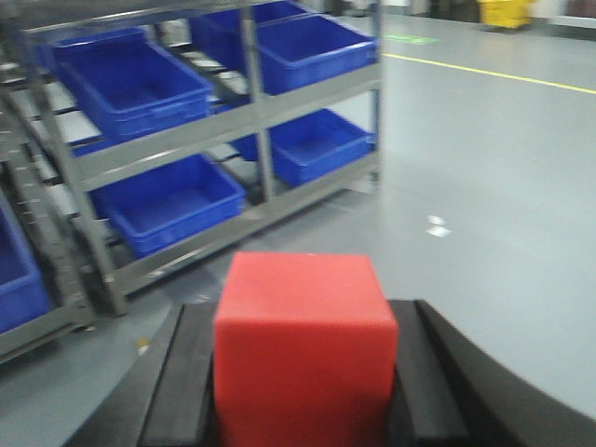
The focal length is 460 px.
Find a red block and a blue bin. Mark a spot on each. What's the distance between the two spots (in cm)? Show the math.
Red block: pixel (307, 326), depth ≈ 8.5 cm
Blue bin: pixel (23, 297), depth ≈ 117.8 cm
Offset across the image ≈ 72.8 cm
Depth offset = 117.8 − 8.5 = 109.3 cm
Straight-line distance = √(offset across the image² + depth offset²) = √(72.8² + 109.3²) = 131.3 cm
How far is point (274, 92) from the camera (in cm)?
161.3
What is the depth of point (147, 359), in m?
0.091
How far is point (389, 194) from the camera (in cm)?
209.5
